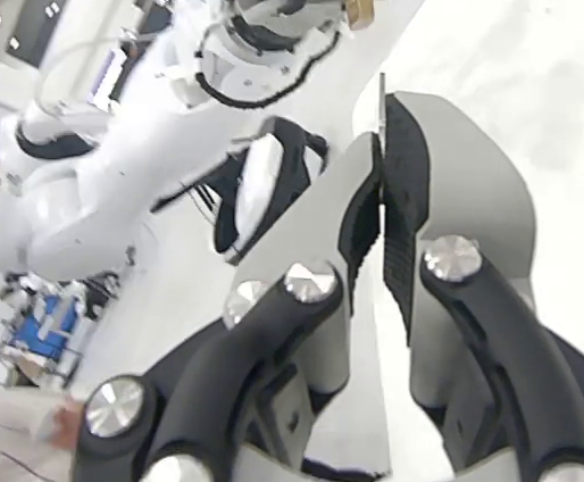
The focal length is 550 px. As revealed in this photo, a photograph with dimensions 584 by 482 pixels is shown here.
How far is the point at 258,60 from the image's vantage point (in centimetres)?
42.5

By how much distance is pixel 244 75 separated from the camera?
44.1 centimetres

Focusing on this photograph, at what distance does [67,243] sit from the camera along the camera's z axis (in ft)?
1.912

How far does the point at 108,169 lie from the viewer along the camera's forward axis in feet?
1.824

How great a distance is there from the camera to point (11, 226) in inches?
23.30
